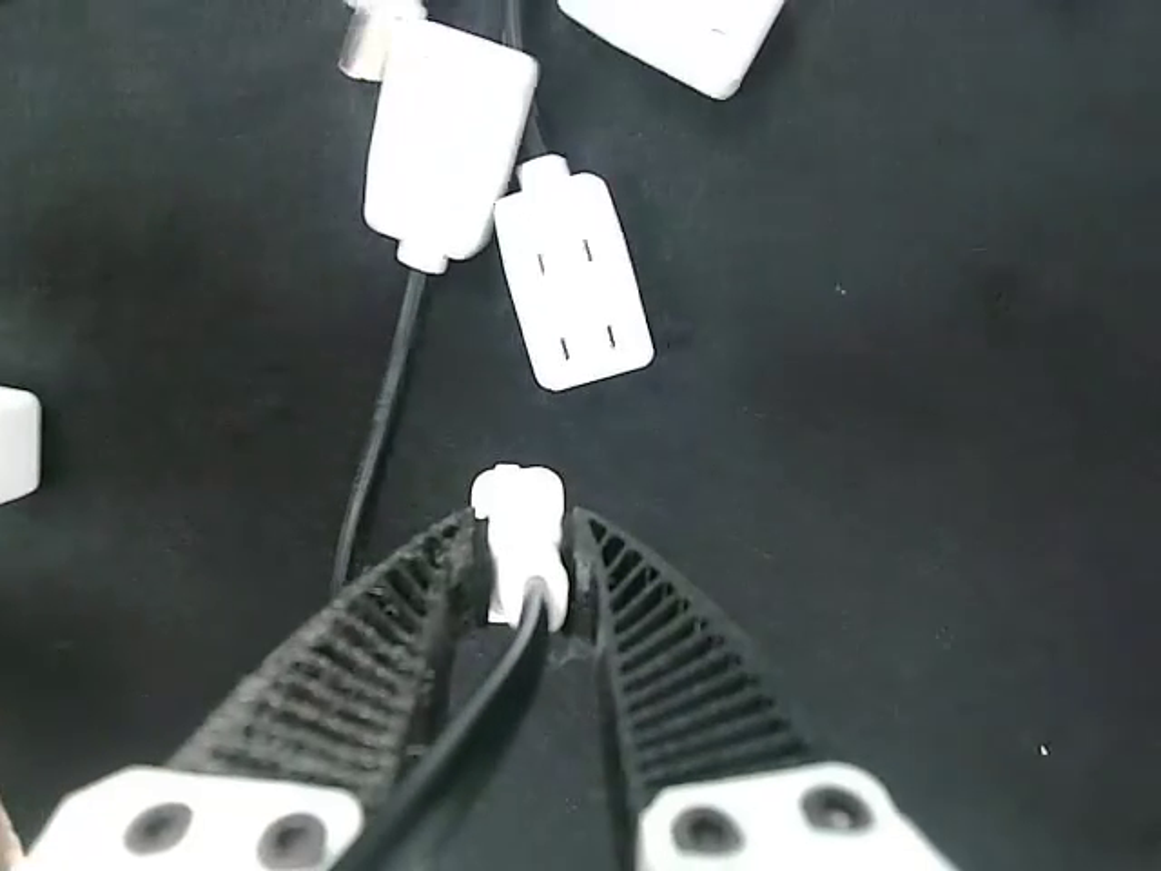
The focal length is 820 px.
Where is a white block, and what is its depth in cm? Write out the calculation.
Location: (445, 153)
Edge pixels: (373, 133), (514, 168)
Size in pixels = √((514 - 373)² + (168 - 133)²) = 145 px
True size ≈ 3.5 cm
Depth = focal length × true size / size in pixels = 820 × 3.5 / 145 = 19.8 cm
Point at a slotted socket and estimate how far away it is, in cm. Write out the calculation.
Location: (577, 302)
Edge pixels: (538, 159), (599, 379)
Size in pixels = √((599 - 538)² + (379 - 159)²) = 228 px
True size ≈ 5.7 cm
Depth = focal length × true size / size in pixels = 820 × 5.7 / 228 = 20.5 cm
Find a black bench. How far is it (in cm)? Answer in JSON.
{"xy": [907, 363], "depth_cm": 22.6}
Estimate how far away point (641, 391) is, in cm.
22.8
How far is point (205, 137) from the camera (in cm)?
21.5
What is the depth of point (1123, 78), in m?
0.210
